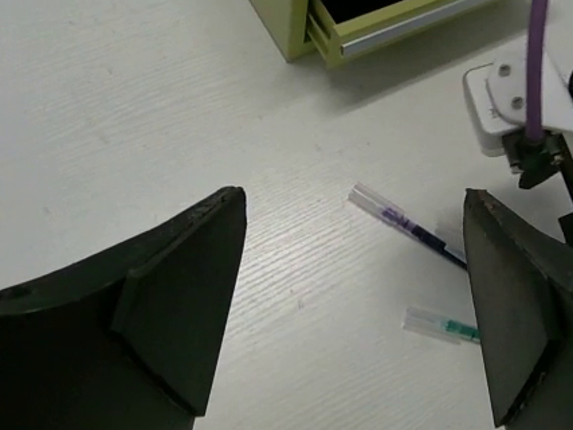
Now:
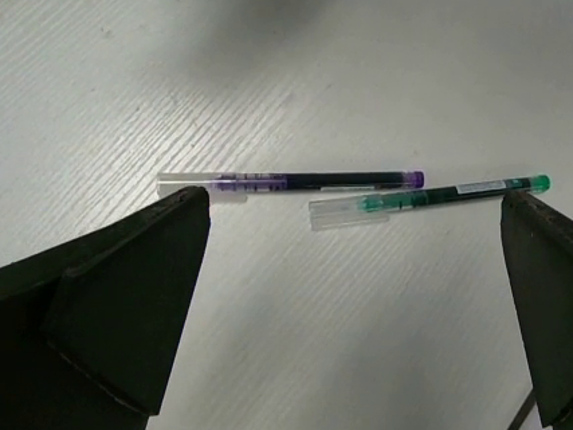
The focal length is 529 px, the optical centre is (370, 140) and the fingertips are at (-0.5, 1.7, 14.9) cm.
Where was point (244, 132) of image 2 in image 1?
[380, 242]
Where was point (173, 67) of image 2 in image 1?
[350, 183]
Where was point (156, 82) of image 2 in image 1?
[336, 188]
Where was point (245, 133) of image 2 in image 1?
[380, 244]
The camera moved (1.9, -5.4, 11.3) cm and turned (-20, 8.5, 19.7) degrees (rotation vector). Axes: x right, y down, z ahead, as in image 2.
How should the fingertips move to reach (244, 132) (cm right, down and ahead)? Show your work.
Same point in image 1: (380, 242)
Lens distortion: small
With the camera's turn undone = (380, 242) rotated by (20, -8.5, -19.7) degrees = (304, 63)
Parallax in y = 63 - 132 = -69 px
Pixels from centre = 63 - 140 = -77 px
Depth = (focal length * move down - pixels from centre * move ahead) / parallax = (529 * (-5.4) - (-77) * 11.3) / (-69) = (-2856.6 - (-870.1)) / (-69) = -1986.5 / (-69) = 28.8 cm
Right of the camera = (x - centre x) * depth / focal length = (244 - 370) * 28.8 / 529 = -6.9 cm
Down from the camera = (y - centre y) * depth / focal length = (132 - 140) * 28.8 / 529 = -0.4 cm
Offset = (right, down, depth) - fingertips = (-6.9, -0.4, 28.8) - (-0.5, 1.7, 14.9) = (-6.4, -2.1, 13.9) cm
Would closing now pinch that exact spot? no
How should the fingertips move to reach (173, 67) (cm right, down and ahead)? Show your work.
Same point in image 1: (350, 183)
Lens distortion: small
With the camera's turn undone = (350, 183) rotated by (20, -8.5, -19.7) degrees = (253, 16)
Parallax in x = 253 - 173 = 80 px
Pixels from centre = 253 - 370 = -117 px
Depth = (focal length * move right - pixels from centre * move ahead) / parallax = (529 * 1.9 - (-117) * 11.3) / 80 = (1005.1 - (-1322.1)) / 80 = 2327.2 / 80 = 29.1 cm
Right of the camera = (x - centre x) * depth / focal length = (173 - 370) * 29.1 / 529 = -10.8 cm
Down from the camera = (y - centre y) * depth / focal length = (67 - 140) * 29.1 / 529 = -4.0 cm
Offset = (right, down, depth) - fingertips = (-10.8, -4.0, 29.1) - (-0.5, 1.7, 14.9) = (-10.3, -5.7, 14.2) cm
Would closing now pinch that exact spot? no
